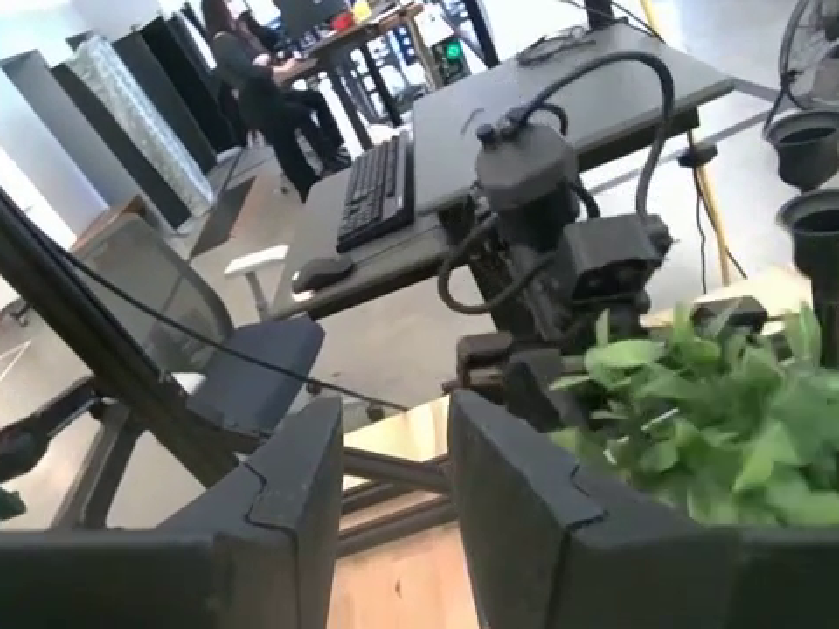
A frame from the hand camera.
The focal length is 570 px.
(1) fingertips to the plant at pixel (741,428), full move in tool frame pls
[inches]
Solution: 5.9 in right, 2.6 in down and 4.0 in forward.
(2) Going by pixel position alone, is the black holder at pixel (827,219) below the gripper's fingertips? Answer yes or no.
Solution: No.
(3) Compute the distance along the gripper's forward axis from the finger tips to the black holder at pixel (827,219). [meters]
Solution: Approximately 0.130 m.
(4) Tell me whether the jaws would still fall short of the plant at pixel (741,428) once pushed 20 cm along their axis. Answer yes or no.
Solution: No.
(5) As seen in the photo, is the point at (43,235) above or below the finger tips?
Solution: Above.
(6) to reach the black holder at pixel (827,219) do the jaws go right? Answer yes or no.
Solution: Yes.
